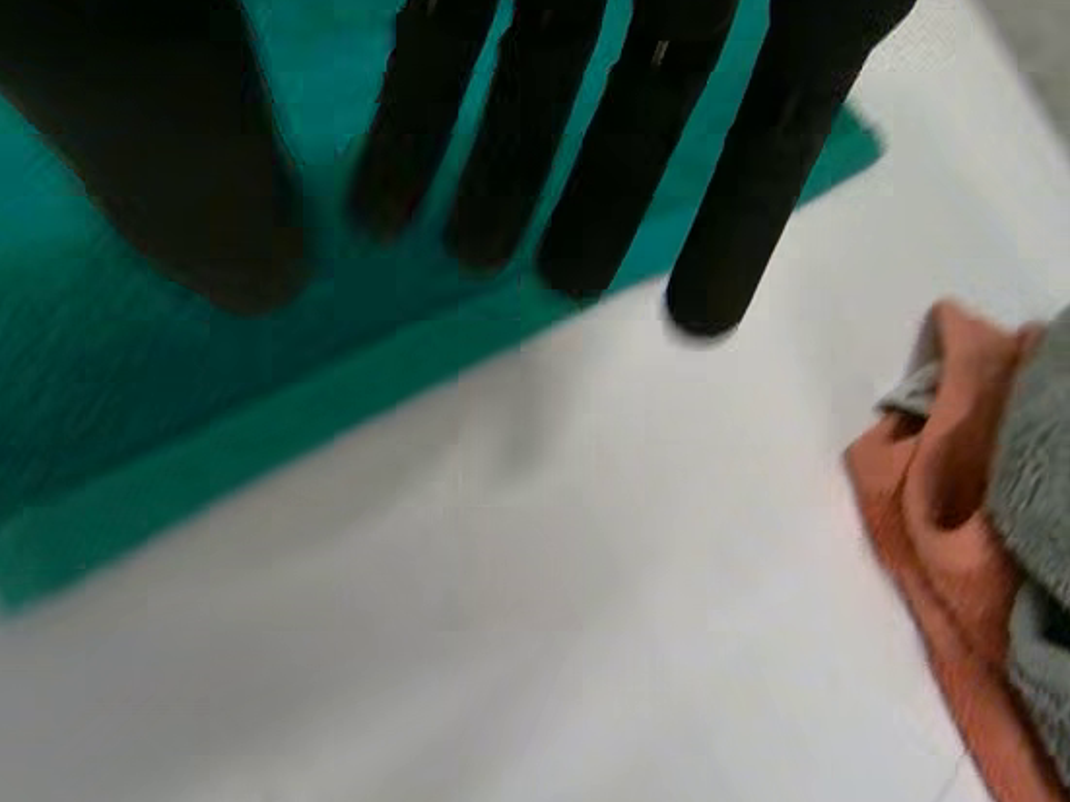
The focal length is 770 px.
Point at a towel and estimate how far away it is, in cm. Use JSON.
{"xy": [917, 468], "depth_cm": 26.7}
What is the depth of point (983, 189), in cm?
43.0
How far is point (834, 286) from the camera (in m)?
0.314
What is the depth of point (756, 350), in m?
0.273
